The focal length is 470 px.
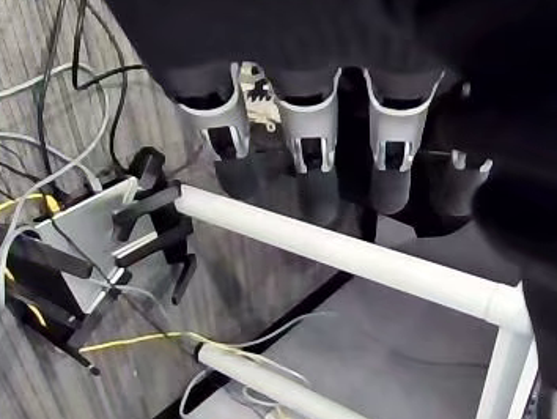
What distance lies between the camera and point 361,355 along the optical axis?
1103 millimetres

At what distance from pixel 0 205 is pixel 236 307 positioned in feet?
1.768

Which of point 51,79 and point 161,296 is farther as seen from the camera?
point 161,296

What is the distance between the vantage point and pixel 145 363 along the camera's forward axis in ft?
3.117

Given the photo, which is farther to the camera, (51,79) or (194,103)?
(51,79)

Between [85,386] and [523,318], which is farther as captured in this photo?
[85,386]

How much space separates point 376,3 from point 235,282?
41.45 inches

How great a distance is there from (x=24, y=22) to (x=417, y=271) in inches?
23.48

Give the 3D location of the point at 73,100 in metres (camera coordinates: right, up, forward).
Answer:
(-0.279, 0.146, 0.763)

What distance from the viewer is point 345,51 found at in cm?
8.4

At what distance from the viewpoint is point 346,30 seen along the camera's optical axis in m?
0.079

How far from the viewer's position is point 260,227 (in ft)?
2.657

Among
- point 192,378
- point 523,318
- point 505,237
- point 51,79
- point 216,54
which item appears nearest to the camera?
point 505,237

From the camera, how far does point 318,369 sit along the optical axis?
1074 millimetres

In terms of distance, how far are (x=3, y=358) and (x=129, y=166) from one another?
340 mm

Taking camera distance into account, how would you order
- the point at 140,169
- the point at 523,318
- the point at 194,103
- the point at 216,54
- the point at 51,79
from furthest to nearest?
the point at 140,169 → the point at 51,79 → the point at 523,318 → the point at 194,103 → the point at 216,54

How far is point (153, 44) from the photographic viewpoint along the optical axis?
3.82 inches

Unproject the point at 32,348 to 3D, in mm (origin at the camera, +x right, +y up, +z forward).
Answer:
(-367, -216, 777)

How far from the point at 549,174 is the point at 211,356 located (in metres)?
1.020

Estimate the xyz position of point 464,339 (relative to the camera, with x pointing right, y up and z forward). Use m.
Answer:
(0.479, -0.332, 1.126)

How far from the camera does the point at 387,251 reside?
2.296 feet

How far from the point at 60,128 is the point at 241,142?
2.238ft

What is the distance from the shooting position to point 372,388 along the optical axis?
3.294 ft
